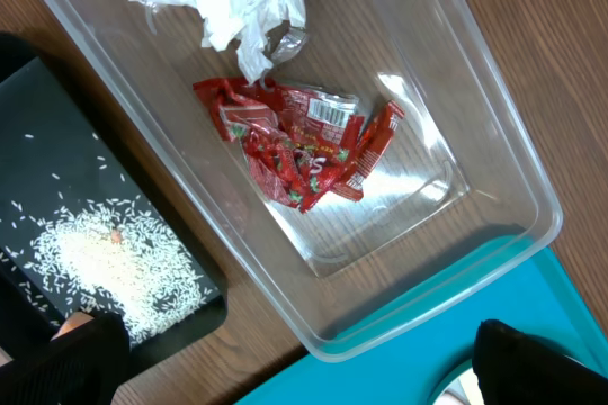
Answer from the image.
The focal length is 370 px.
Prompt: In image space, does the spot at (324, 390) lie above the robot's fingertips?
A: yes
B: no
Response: B

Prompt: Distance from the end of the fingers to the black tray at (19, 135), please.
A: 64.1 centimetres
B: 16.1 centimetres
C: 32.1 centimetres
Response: C

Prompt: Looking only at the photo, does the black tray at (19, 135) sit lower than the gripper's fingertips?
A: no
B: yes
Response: A

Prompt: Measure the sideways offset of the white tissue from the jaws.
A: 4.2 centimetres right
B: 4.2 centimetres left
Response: B

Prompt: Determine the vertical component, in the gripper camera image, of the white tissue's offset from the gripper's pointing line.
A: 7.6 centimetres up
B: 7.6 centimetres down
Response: A

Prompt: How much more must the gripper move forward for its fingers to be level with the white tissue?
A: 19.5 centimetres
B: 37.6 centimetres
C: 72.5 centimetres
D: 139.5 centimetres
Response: A

